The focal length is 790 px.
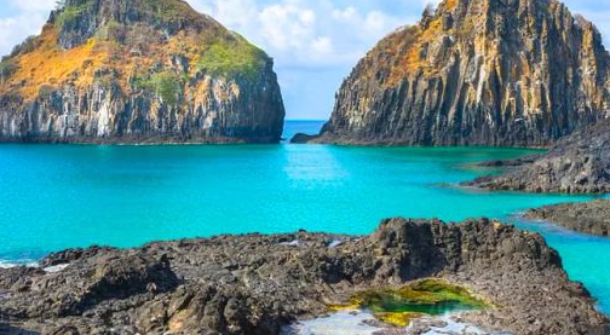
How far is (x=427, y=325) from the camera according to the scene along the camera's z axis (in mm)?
24706

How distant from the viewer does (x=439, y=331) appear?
24.3 m

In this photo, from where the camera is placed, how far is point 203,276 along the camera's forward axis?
30.3m

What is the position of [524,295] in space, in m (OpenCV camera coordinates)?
(7.98, 4.67, 28.30)

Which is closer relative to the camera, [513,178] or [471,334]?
[471,334]

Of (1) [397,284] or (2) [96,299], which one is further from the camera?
(1) [397,284]

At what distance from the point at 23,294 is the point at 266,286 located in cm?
830

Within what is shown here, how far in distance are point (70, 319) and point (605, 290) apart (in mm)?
21042

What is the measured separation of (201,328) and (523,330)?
1021 cm

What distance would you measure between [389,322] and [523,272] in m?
8.43

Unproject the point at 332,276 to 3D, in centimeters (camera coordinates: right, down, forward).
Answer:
(106, 423, 3048)

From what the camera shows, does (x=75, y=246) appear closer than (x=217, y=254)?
No

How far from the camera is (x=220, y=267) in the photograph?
31.6 meters

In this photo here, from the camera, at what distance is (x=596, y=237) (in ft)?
147

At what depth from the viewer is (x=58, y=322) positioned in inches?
916

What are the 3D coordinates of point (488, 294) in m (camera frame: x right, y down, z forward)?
(6.85, 4.75, 29.15)

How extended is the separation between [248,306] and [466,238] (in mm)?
13540

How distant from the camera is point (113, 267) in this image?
1026 inches

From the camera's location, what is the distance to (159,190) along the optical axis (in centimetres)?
6867

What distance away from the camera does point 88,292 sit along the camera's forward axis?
24.9 meters

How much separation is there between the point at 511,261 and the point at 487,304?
4480mm

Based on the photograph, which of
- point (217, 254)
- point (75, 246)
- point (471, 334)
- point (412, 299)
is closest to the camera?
point (471, 334)

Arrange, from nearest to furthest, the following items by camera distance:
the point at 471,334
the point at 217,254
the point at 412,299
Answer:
the point at 471,334
the point at 412,299
the point at 217,254
